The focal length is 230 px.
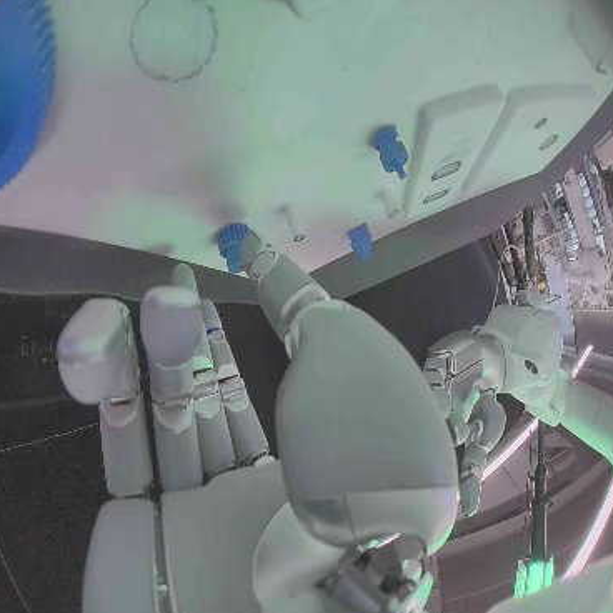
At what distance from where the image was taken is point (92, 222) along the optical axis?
7.3cm

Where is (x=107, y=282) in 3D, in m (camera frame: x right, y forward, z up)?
(-0.143, 0.121, 0.018)

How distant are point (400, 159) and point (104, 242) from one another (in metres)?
0.163

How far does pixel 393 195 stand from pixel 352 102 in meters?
0.109

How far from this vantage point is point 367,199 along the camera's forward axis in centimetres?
17.2

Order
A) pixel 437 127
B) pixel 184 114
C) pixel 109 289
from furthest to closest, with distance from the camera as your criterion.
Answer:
pixel 109 289
pixel 437 127
pixel 184 114

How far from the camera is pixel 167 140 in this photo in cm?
6.6

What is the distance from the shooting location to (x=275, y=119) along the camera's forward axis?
8.1 cm

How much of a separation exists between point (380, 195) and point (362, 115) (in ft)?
0.276

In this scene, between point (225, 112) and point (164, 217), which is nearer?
point (225, 112)

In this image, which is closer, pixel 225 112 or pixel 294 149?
pixel 225 112

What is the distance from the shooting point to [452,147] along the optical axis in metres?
0.118

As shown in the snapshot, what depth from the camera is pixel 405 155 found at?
0.107 meters

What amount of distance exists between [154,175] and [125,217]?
28mm

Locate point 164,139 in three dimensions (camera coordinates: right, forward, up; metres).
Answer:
(-0.051, 0.065, 0.052)

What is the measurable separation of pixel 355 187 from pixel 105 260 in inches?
6.71

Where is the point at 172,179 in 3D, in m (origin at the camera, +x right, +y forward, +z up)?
(-0.058, 0.083, 0.047)

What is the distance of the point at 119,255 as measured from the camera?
0.106m

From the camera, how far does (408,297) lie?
691 millimetres

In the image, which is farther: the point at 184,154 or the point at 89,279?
the point at 89,279

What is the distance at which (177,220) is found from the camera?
4.29 inches

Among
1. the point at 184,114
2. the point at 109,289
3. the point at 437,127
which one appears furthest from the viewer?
the point at 109,289

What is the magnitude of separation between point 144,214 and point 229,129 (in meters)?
0.056
